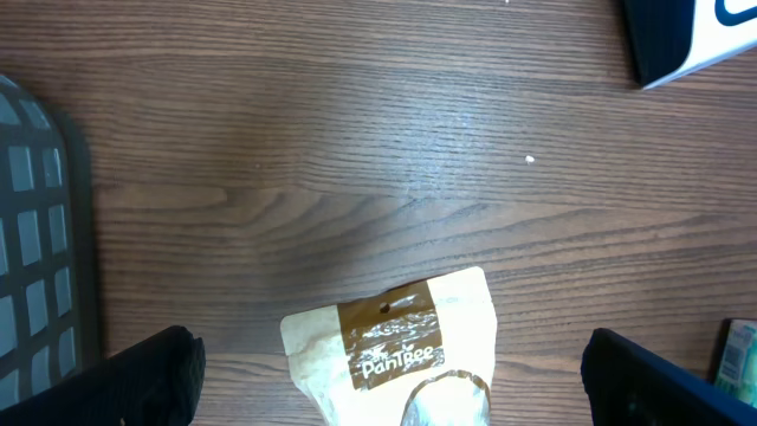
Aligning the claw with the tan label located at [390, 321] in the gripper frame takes 0.9 centimeters to the right and 11.7 centimeters down.
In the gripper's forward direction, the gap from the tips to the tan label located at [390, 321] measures 14.2 centimeters.
